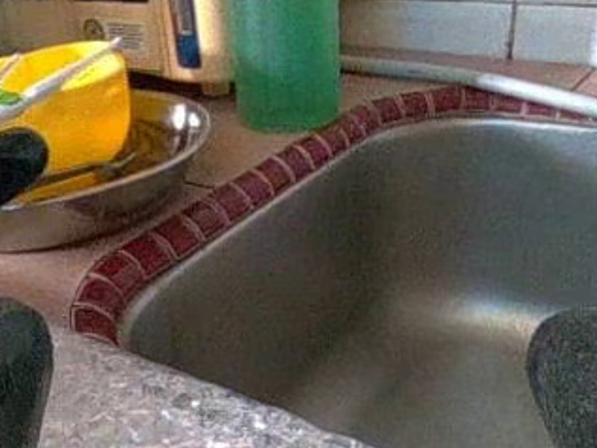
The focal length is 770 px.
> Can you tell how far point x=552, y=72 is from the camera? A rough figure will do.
roughly 51 cm
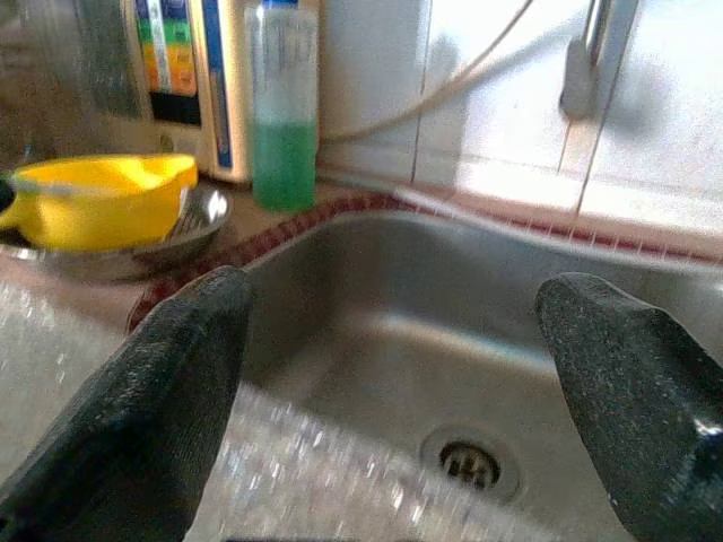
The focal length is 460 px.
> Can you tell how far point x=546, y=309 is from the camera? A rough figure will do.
roughly 10 cm
